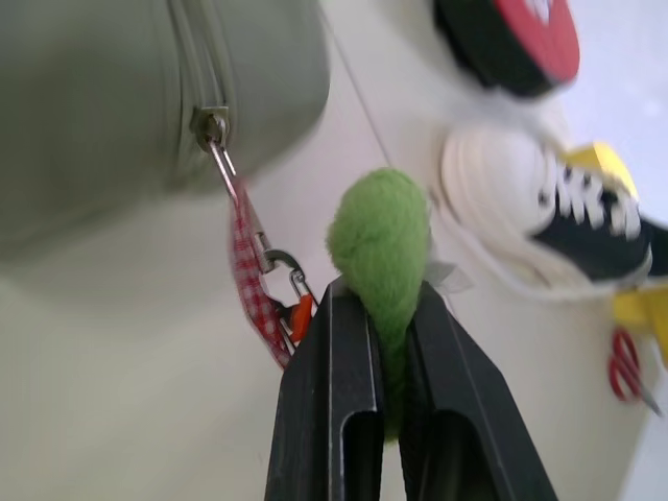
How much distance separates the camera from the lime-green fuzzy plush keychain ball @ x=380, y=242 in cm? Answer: Roughly 7.3 centimeters.
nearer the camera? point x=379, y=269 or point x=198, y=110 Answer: Point x=379, y=269.
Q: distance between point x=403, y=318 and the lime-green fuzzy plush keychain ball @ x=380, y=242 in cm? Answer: Roughly 1.4 centimeters.
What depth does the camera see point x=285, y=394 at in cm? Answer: Roughly 6.1 centimeters.
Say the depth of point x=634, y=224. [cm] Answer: Roughly 35.5 centimeters.
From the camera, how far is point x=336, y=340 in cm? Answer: Roughly 6.4 centimeters.
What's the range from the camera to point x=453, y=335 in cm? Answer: Roughly 6.6 centimeters.
